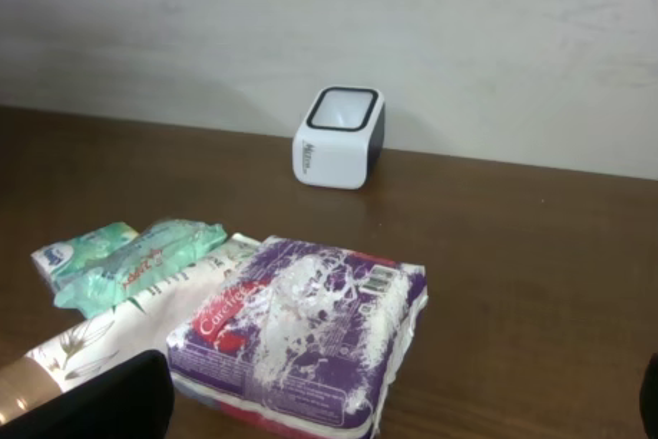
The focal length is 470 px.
the teal packet at x=172, y=244 lateral offset (cm; count left as positive) = 18.0
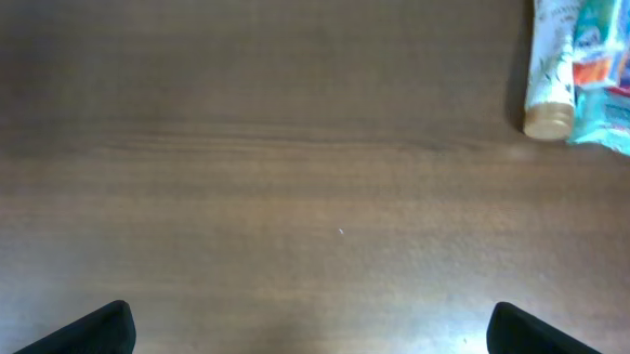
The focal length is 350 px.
the tube at x=549, y=120 lateral offset (cm; positive means left) = -27.2
